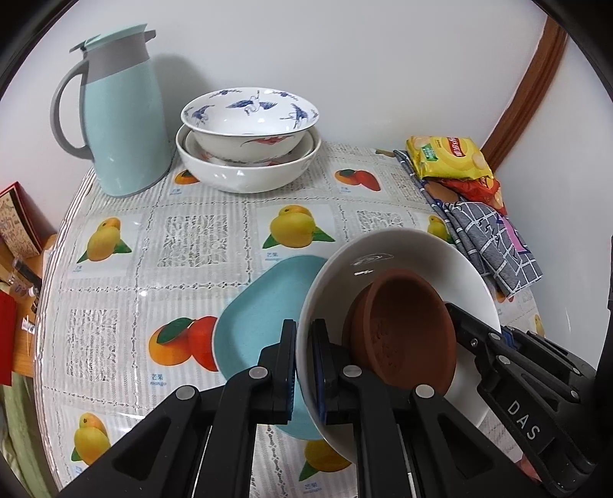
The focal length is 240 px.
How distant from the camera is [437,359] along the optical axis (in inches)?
4.32

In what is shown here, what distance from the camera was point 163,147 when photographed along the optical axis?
10.41 inches

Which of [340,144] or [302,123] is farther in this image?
[340,144]

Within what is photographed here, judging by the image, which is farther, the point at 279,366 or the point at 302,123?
the point at 302,123

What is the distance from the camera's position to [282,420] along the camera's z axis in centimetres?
6.5

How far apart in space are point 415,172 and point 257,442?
1.640ft

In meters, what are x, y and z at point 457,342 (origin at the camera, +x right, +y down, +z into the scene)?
(0.094, 0.046, 0.116)

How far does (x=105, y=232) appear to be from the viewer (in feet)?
0.72

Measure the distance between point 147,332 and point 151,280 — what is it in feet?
0.18

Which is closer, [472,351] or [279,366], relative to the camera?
[279,366]

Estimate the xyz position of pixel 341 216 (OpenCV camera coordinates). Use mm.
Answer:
(51, -67, 307)

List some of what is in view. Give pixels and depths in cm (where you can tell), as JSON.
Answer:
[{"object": "blue-patterned bowl", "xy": [249, 119], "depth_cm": 31.6}, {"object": "wider white bowl", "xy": [245, 172], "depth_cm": 23.0}, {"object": "pale blue jug", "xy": [118, 115]}, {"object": "folded checked cloth", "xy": [494, 238]}, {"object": "large white bowl", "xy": [405, 253], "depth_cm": 12.7}, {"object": "light blue plate", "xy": [260, 310], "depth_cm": 20.7}]

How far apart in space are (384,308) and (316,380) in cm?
6.1

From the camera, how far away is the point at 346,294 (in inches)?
4.60

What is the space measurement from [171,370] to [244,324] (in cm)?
8.4

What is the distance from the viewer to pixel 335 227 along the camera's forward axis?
0.964 feet

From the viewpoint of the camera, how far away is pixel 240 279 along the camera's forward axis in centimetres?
23.4

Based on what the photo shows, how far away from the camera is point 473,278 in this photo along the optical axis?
0.376 ft
